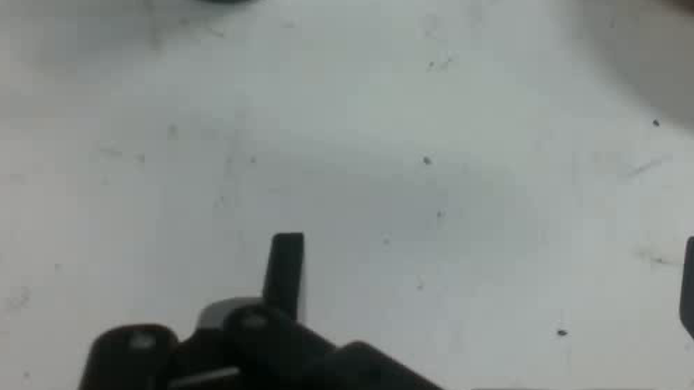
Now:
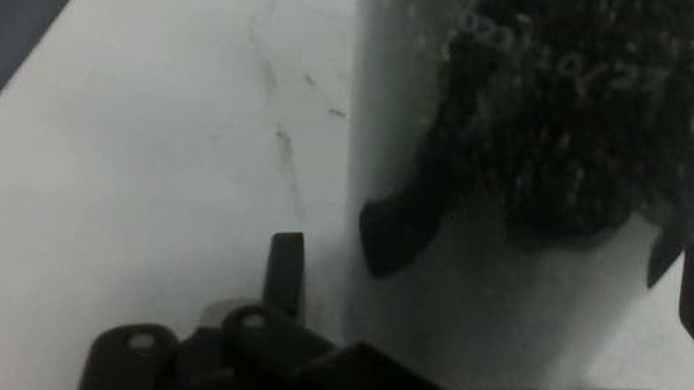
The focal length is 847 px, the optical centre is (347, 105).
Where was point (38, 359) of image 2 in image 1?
out of view
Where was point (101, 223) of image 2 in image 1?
out of view
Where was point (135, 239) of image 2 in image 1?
out of view
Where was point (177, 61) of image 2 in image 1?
out of view
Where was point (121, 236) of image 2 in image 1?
out of view
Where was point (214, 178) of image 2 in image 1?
out of view
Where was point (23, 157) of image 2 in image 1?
out of view
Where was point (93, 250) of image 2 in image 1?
out of view
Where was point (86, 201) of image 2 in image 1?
out of view
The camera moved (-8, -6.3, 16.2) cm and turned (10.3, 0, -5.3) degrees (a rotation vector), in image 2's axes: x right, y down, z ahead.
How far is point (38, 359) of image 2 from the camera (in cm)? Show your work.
Match in image 1: out of view, so can't triangulate
Estimated depth ≈ 21.8 cm
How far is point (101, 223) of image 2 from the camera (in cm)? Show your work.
Match in image 1: out of view, so can't triangulate
Estimated depth ≈ 24.1 cm
